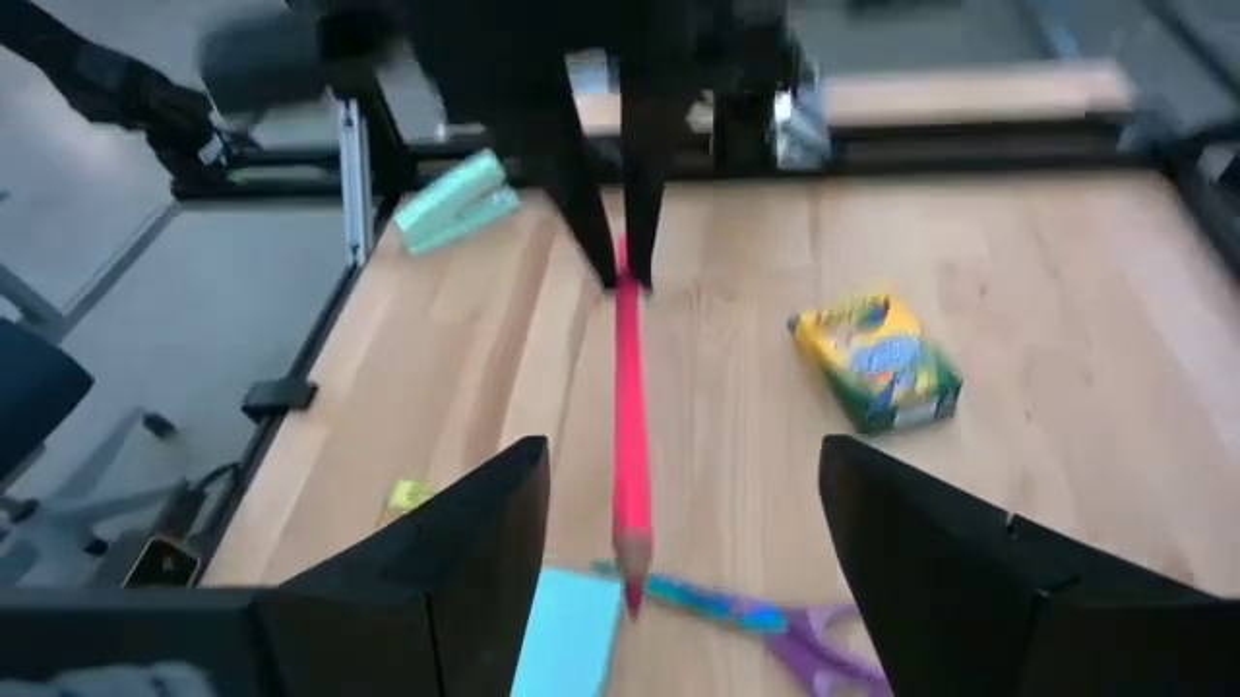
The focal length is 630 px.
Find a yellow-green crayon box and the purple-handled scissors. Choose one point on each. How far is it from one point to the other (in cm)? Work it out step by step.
Yellow-green crayon box: pixel (894, 378), depth: about 41.3 cm
Purple-handled scissors: pixel (789, 628), depth: about 34.8 cm
Gap across the image: about 16.2 cm
Depth gap = 41.3 - 34.8 = 6.5 cm
Straight-line distance = sqrt(gap across the image^2 + depth gap^2) = sqrt(16.2^2 + 6.5^2) = 17.5 cm
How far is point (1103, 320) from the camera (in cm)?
45.6
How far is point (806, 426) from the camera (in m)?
0.43
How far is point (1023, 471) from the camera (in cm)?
39.3
